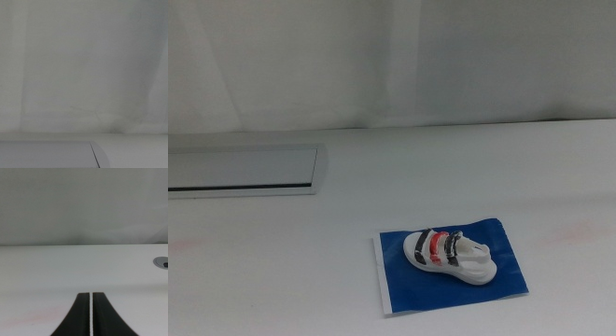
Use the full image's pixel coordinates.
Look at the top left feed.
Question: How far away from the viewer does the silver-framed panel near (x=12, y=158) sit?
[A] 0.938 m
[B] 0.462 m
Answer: [B] 0.462 m

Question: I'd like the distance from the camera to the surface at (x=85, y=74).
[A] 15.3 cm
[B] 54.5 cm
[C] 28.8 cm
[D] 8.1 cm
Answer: [B] 54.5 cm

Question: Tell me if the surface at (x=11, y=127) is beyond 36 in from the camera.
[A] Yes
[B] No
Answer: [B] No

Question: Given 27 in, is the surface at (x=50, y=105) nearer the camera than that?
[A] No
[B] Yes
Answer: [B] Yes

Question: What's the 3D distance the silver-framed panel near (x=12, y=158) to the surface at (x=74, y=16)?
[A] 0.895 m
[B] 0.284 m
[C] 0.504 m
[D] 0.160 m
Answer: [B] 0.284 m

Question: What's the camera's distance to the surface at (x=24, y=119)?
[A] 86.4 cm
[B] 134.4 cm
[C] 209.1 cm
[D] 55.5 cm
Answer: [D] 55.5 cm

